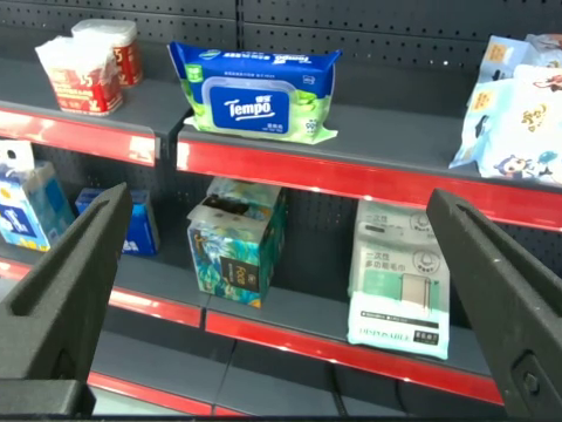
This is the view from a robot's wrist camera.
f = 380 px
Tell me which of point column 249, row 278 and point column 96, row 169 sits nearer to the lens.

Point column 249, row 278.

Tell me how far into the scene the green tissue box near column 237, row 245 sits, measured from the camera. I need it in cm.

Approximately 64.2 cm.

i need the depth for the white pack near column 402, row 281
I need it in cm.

Approximately 72.4 cm.

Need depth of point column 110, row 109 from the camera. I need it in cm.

Approximately 50.2 cm.

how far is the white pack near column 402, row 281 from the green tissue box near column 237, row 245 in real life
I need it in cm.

Approximately 31.3 cm.

